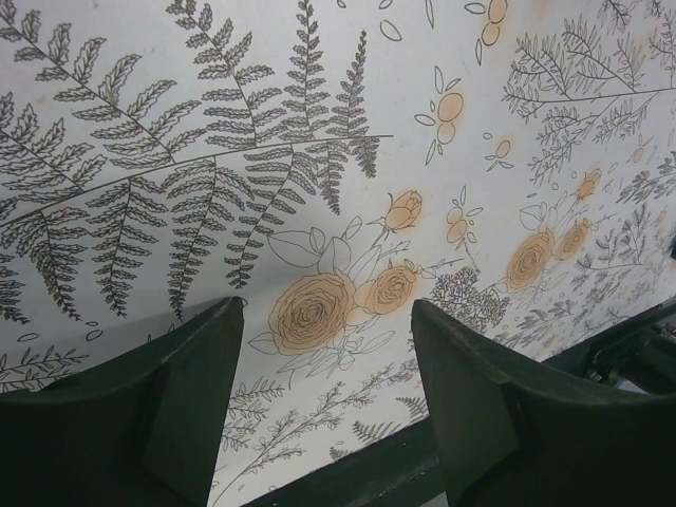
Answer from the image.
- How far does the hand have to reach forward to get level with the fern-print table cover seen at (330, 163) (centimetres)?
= 3.5
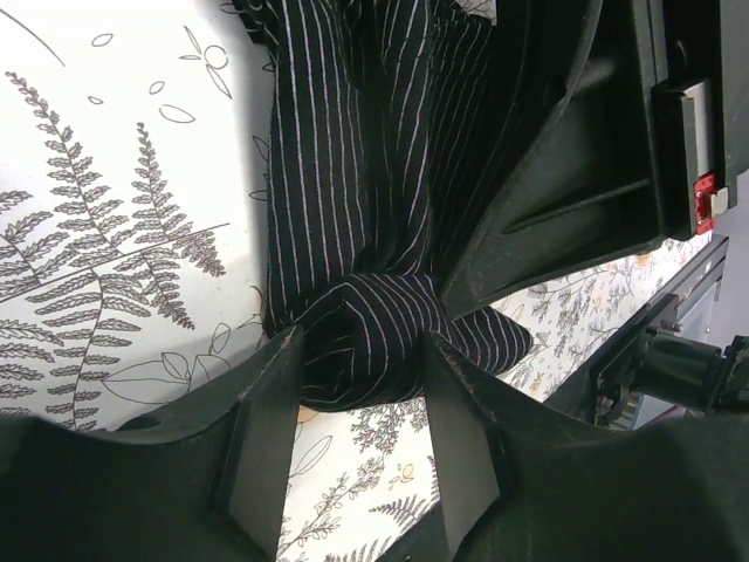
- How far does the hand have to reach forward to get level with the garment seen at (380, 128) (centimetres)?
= 6.4
